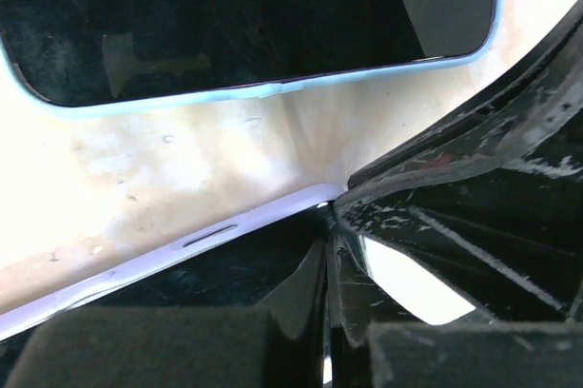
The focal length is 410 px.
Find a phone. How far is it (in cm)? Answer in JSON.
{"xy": [138, 36], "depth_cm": 10.6}
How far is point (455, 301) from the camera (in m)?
0.206
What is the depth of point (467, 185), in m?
0.098
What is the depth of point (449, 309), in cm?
20.8
